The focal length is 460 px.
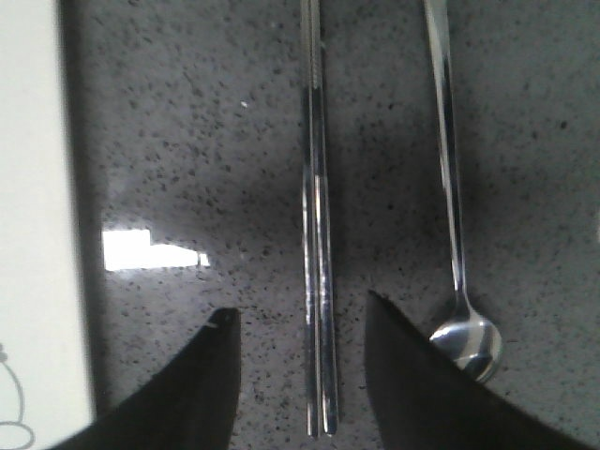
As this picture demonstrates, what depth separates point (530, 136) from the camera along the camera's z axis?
19.3cm

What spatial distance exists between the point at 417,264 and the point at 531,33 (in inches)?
4.09

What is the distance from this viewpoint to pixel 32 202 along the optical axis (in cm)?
17.6

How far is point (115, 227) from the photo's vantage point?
18.2 centimetres

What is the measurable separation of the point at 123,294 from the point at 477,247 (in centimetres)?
14.9

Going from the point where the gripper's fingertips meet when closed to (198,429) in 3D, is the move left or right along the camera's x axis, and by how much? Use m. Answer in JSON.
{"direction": "left", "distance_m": 0.019}

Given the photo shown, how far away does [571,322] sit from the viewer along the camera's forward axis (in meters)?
0.209

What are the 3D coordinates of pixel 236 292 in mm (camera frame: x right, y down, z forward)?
(-25, 33, 192)

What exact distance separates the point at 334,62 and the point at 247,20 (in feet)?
0.119

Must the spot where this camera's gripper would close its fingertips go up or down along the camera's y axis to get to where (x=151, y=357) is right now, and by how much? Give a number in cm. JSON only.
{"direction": "down", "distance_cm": 2.7}

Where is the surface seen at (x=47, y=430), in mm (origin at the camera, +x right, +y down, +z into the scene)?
(-103, 89, 191)

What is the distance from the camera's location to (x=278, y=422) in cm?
20.3

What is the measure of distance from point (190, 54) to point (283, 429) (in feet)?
0.528

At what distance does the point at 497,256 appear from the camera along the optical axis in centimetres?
20.0

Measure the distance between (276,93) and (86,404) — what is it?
0.148 m

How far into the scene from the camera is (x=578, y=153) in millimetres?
197

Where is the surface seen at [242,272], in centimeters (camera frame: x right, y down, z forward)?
(-2.3, 2.4, 19.1)

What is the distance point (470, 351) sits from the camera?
204mm

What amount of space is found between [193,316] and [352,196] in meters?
0.082

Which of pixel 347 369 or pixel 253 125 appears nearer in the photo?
pixel 253 125

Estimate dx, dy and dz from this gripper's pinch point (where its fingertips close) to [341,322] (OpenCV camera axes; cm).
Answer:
(1.6, 1.5, 8.2)

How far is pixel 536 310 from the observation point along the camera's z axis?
0.206 m

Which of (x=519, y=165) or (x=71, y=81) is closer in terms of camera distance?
(x=71, y=81)

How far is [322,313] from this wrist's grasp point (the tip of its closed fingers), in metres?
0.080
